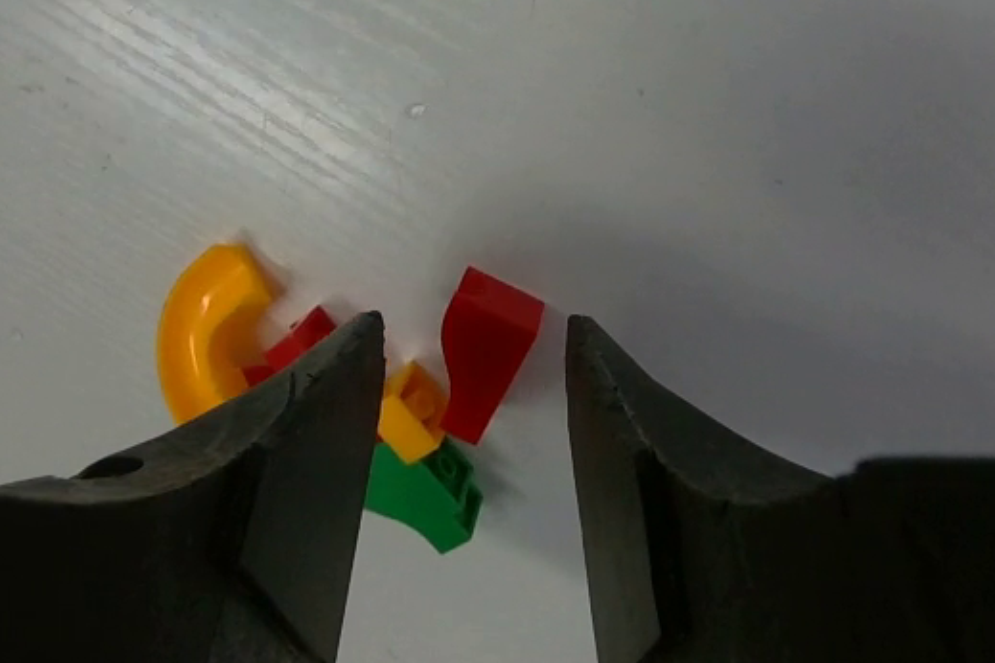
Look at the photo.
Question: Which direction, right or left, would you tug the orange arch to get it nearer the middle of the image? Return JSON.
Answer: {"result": "right"}

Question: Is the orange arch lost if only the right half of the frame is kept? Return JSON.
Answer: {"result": "yes"}

